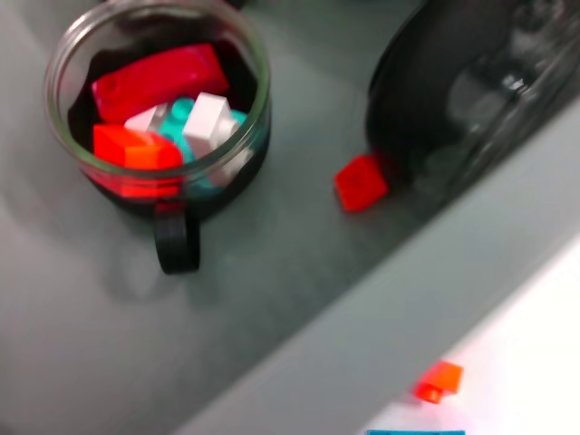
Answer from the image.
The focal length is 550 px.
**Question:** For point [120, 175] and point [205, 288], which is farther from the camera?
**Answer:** Point [205, 288].

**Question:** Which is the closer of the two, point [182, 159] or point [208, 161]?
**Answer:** Point [208, 161].

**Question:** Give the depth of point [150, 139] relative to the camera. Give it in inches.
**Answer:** 8.0 inches.

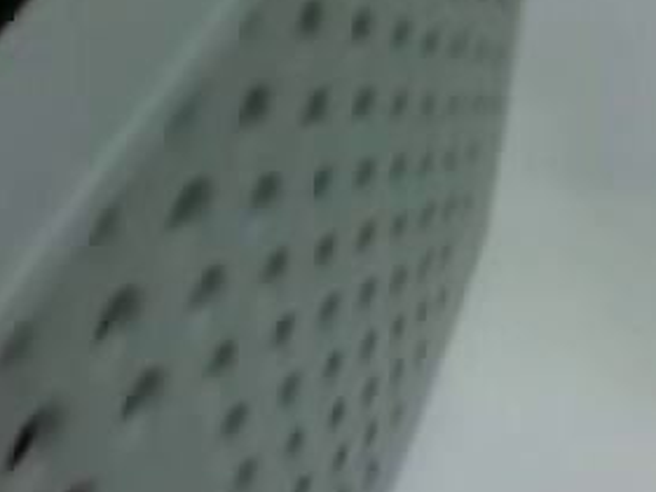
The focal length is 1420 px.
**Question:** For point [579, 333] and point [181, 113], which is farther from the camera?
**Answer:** Point [579, 333].

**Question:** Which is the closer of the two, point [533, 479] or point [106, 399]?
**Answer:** Point [106, 399].

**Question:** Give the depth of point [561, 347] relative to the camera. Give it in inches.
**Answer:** 9.7 inches.

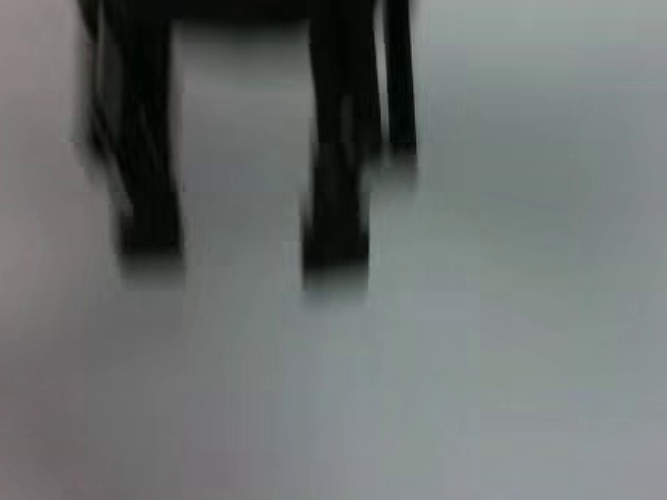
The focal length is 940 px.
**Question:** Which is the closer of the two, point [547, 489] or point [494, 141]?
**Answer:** Point [547, 489].

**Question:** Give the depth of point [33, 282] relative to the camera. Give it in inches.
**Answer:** 14.2 inches.

